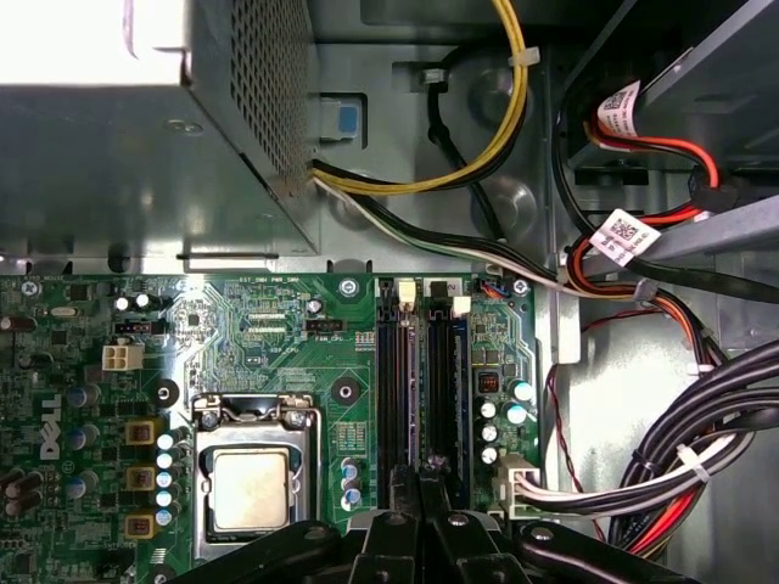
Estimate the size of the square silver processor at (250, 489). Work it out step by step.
Physical span ≈ 3.3 cm
Edge pixels: (250, 449), (250, 531)
Apparent span = 531 - 449 = 82 px
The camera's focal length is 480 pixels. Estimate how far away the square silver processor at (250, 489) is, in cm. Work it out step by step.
Depth = focal length × physical span / apparent span = 480 × 3.3 / 82 = 19.3 cm
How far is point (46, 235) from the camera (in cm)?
16.6
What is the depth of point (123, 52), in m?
0.064
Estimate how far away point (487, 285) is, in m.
0.206
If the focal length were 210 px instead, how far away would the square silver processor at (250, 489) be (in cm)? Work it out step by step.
Depth = focal length × physical span / apparent span = 210 × 3.3 / 82 = 8.5 cm
